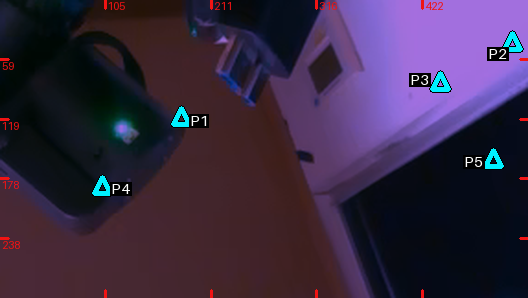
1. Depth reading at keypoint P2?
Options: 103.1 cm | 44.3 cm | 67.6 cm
67.6 cm
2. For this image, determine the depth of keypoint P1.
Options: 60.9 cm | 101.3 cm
101.3 cm
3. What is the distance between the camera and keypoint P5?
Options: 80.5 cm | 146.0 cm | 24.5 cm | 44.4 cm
80.5 cm
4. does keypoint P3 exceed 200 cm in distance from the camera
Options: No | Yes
No
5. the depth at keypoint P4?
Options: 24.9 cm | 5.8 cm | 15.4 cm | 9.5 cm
24.9 cm
